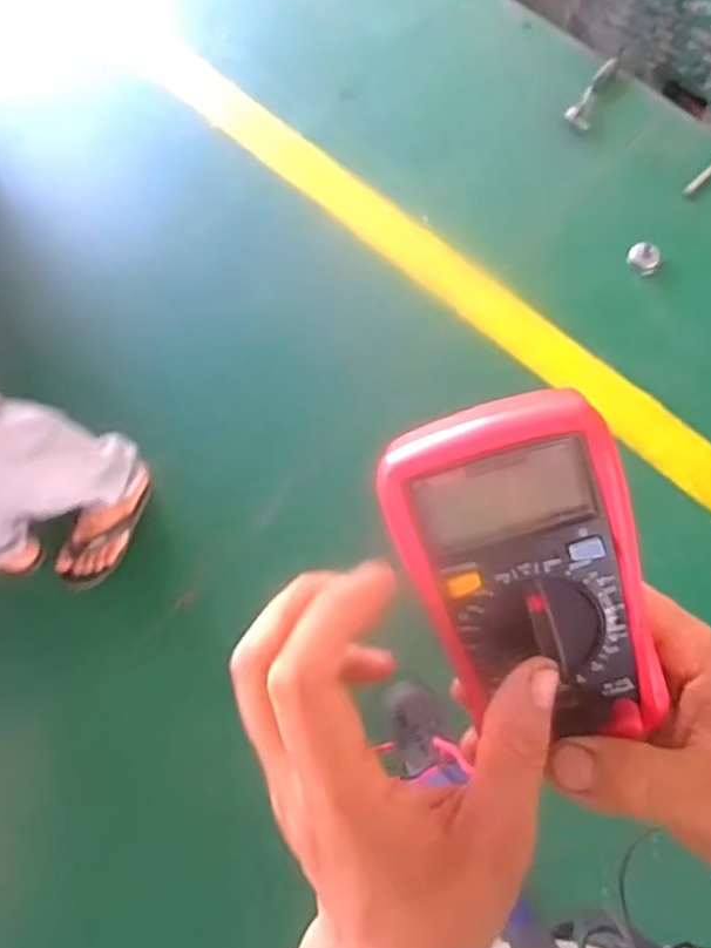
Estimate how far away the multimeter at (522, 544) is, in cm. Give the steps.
Edge pixels: (477, 405), (564, 738)
True size ≈ 12.3 cm
Size in pixels = sqrt((564 - 477)^2 + (738 - 405)^2) = 344 px
Focal length ≈ 800 px
Depth = focal length * true size / size in pixels = 800 * 12.3 / 344 = 28.6 cm
